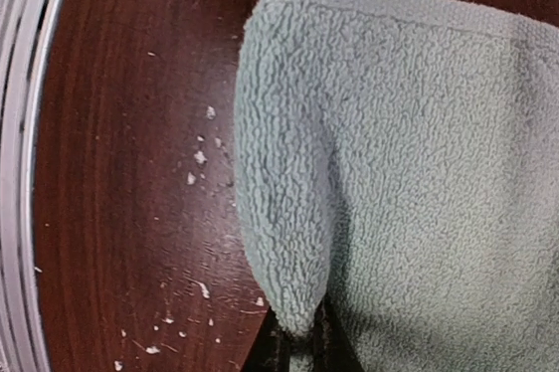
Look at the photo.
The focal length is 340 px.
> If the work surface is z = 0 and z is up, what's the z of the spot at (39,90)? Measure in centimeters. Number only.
0.0
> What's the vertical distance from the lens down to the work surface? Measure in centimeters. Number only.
9.7
